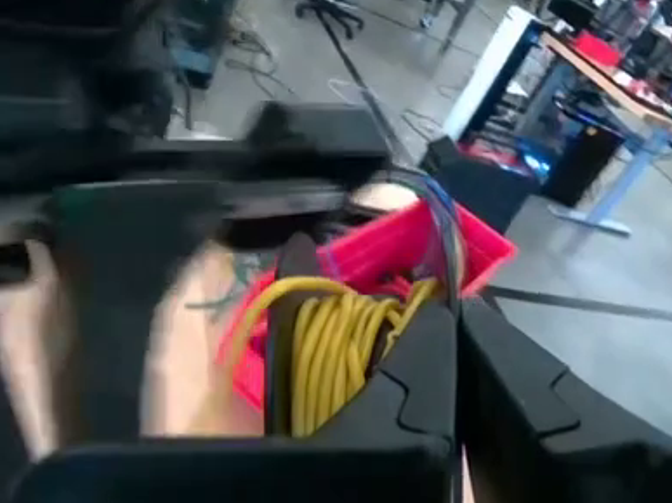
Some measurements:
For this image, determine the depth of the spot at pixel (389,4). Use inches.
It's about 199.5 inches away.
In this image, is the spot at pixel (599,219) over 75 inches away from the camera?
Yes
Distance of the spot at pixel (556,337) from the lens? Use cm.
I'd say 221.6 centimeters.
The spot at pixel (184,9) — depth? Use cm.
Somewhere near 251.8 centimeters.
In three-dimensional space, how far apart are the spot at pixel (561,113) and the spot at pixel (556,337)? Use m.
Around 1.675 meters.
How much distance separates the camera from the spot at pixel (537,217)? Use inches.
About 121.5 inches from the camera.
